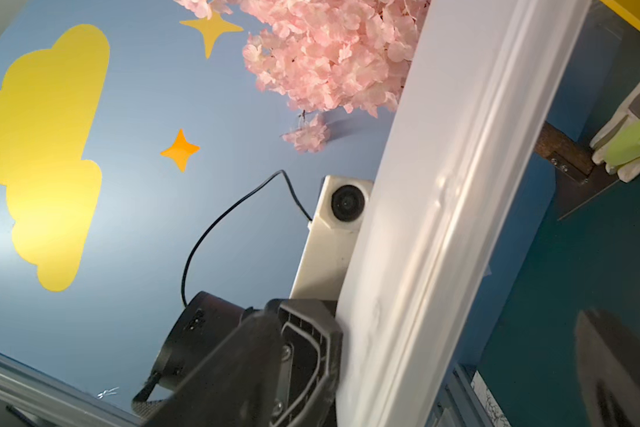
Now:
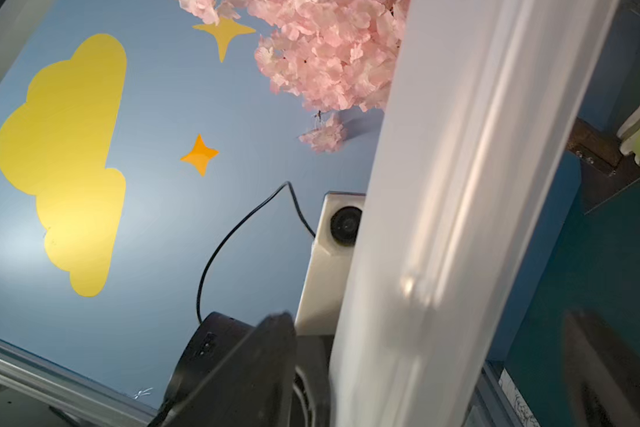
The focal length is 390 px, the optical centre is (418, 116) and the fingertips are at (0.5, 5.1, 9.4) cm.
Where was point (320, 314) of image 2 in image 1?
[318, 281]
